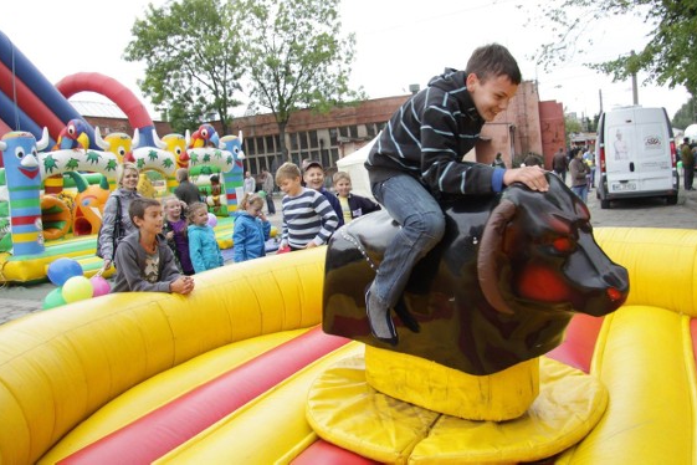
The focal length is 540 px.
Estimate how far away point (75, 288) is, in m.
4.11
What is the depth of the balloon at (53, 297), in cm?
419.9
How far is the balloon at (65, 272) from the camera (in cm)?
531.6
